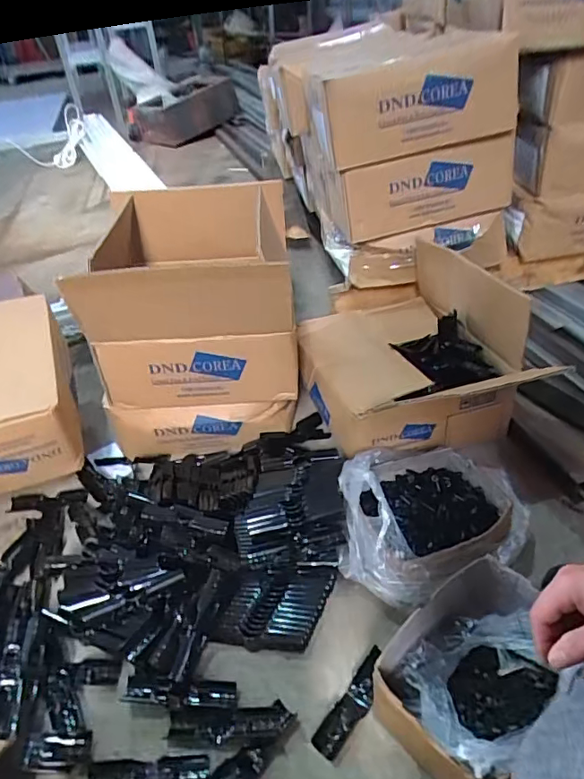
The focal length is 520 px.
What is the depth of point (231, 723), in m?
0.568
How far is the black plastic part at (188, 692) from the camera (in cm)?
60.6
